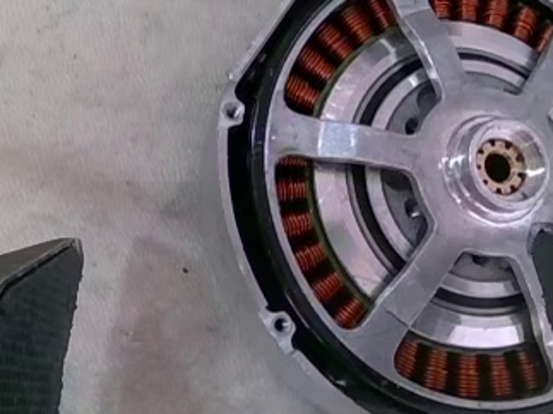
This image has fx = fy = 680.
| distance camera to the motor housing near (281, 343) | 11.4 cm |
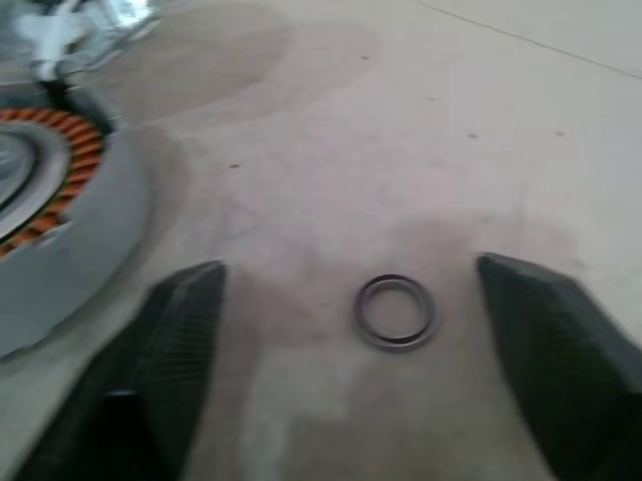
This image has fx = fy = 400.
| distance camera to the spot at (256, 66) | 17.1 cm |
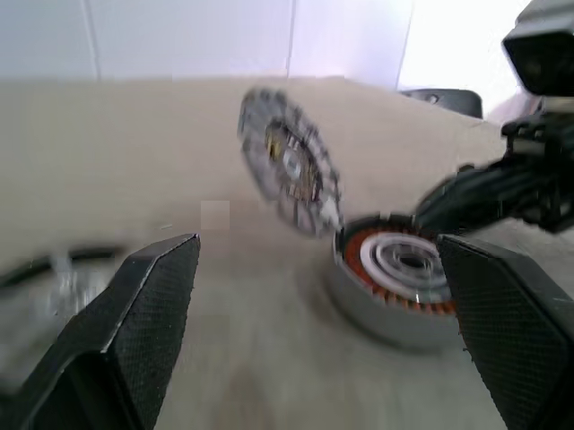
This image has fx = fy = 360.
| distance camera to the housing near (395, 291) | 16.0 cm |
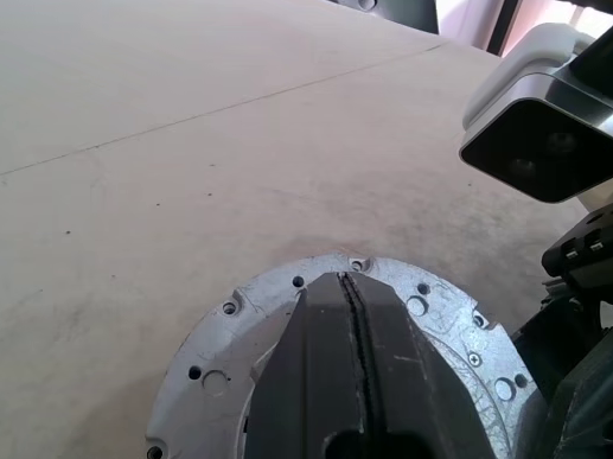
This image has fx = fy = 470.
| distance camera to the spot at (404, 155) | 29.4 cm |
